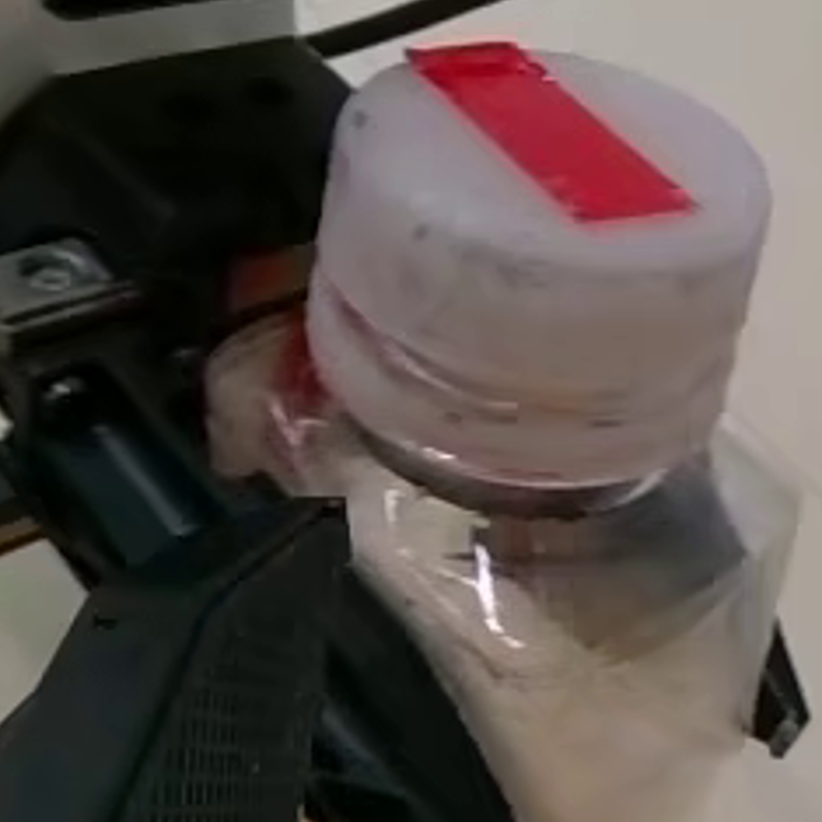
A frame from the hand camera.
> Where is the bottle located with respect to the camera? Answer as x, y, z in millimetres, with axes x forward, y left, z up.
(113, 9, 3)
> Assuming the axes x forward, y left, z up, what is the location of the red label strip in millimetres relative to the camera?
(133, 11, 32)
